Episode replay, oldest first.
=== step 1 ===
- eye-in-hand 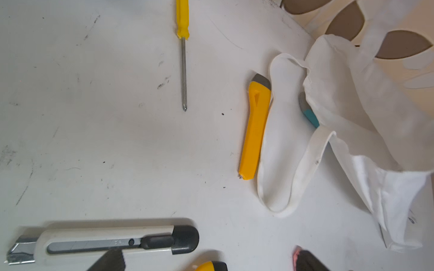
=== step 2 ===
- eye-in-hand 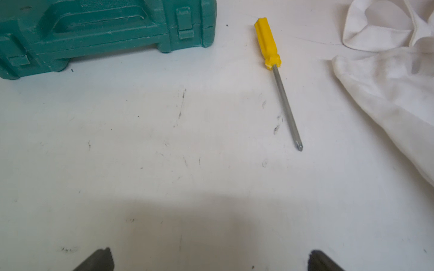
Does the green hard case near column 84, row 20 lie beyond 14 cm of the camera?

Yes.

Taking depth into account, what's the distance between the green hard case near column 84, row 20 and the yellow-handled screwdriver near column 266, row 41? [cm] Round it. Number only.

20

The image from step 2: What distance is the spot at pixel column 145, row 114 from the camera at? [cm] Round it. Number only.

19

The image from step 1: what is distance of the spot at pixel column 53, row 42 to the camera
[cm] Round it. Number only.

21

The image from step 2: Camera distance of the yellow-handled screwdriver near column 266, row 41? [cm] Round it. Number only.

23

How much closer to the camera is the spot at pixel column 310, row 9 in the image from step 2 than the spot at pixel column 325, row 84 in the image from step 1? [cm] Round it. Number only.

11

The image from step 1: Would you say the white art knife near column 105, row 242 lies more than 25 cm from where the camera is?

No.

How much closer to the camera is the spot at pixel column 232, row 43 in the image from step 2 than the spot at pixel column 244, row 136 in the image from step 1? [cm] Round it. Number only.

5

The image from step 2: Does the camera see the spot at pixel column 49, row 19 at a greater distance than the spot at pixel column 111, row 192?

Yes.

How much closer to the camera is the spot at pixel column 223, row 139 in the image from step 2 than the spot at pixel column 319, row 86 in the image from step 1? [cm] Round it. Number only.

23

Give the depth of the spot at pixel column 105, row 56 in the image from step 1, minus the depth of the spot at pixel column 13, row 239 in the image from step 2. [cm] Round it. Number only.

10

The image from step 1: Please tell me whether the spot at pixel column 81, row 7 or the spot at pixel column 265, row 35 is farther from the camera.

spot at pixel column 265, row 35

